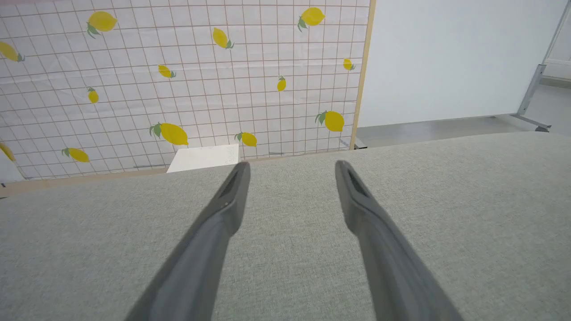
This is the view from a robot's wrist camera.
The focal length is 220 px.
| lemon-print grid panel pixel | (178, 80) |
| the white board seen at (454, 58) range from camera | 39.3 inches |
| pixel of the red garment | no red garment in view |
